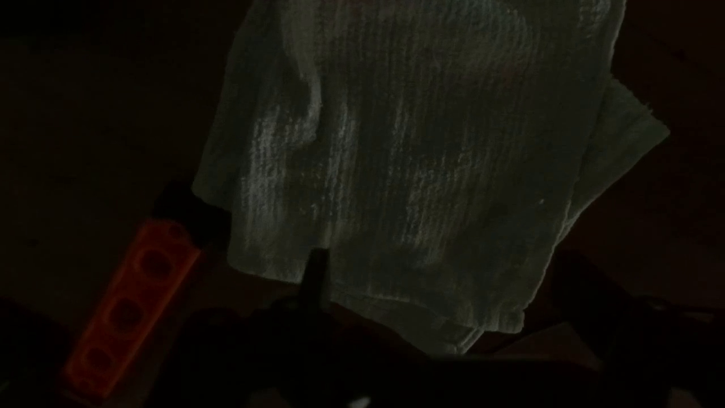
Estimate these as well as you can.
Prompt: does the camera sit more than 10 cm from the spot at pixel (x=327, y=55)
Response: Yes.

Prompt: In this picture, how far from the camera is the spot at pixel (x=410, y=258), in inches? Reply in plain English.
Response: Seen from the camera, the spot at pixel (x=410, y=258) lies at a depth of 10.6 in.

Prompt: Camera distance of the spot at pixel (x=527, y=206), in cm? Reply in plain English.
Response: The spot at pixel (x=527, y=206) sits 24.1 cm from the camera.

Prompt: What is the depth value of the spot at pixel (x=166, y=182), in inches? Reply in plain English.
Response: The depth of the spot at pixel (x=166, y=182) is 10.9 in.

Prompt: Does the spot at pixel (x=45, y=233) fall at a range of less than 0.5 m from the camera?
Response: Yes.

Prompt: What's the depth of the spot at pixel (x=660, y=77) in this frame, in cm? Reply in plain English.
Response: The distance from the camera to the spot at pixel (x=660, y=77) is 21.6 cm.

